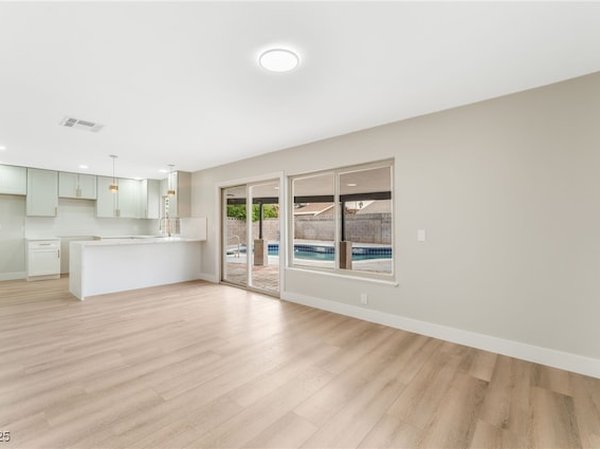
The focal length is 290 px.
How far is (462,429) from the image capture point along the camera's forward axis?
1.82 metres

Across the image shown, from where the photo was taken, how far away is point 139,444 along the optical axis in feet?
5.24

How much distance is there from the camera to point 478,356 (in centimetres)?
281

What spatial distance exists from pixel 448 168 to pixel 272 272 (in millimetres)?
5343

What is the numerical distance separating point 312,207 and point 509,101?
9.41 feet

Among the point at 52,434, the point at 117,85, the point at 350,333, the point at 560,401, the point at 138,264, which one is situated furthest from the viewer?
the point at 138,264

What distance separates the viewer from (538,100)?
271 centimetres

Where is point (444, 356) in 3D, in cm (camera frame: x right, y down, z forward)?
(138, 126, 280)

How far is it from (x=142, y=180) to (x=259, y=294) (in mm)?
5191

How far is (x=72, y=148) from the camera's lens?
461 centimetres

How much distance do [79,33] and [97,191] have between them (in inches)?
256

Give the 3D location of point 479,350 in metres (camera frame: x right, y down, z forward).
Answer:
(1.80, 1.26, 2.95)

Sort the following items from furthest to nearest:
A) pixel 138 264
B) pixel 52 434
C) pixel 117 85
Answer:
pixel 138 264
pixel 117 85
pixel 52 434

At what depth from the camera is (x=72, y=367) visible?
2428 mm

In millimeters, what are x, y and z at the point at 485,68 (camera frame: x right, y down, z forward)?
(1492, -1268, 2381)

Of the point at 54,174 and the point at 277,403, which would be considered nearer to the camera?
the point at 277,403

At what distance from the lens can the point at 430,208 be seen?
333cm

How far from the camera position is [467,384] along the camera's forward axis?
2326 millimetres

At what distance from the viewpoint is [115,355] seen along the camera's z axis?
2.67 m

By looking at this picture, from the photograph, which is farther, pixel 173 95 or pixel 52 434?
pixel 173 95

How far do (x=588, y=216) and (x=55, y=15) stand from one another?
13.7 feet

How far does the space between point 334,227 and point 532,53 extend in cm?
279

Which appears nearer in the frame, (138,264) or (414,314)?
(414,314)
